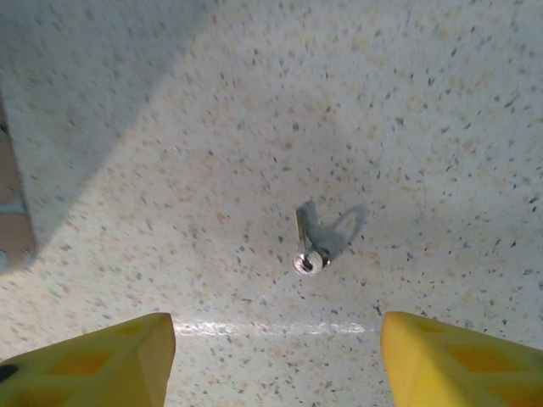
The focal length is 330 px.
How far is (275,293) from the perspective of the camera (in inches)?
6.83

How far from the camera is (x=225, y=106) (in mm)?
173

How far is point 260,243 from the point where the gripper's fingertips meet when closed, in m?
0.082

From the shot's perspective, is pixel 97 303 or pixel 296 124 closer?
pixel 296 124

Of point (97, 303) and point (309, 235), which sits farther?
point (97, 303)

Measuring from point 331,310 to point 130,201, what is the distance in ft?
0.405

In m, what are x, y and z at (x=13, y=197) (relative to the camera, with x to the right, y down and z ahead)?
(-0.150, -0.005, 0.191)

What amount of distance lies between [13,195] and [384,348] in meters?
0.212

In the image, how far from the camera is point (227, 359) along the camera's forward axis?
17.9 centimetres

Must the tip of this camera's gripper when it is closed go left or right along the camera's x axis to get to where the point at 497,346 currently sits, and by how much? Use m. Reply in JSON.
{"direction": "right", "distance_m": 0.046}

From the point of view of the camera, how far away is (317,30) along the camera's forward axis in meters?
0.164

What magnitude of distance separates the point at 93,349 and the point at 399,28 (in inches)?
6.96

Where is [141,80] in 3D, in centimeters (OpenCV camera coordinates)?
(-7.2, -6.9, 18.0)

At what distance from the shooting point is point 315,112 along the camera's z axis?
16.6cm

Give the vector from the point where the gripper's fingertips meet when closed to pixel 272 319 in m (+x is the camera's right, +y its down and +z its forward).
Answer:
(-0.001, 0.024, 0.081)

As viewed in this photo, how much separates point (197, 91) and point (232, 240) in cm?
8.1

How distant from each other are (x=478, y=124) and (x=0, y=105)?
262mm

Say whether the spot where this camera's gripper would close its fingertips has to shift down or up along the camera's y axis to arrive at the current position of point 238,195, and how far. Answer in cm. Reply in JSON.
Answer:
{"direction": "up", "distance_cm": 4.1}

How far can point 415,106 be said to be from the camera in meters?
0.159

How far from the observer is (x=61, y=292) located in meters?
0.193

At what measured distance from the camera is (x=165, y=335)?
0.287 feet

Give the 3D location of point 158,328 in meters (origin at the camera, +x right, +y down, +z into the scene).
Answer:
(-0.029, 0.031, 0.083)

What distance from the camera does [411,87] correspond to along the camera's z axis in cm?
15.9

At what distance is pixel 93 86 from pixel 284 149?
0.114 metres

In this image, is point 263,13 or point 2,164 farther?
point 2,164
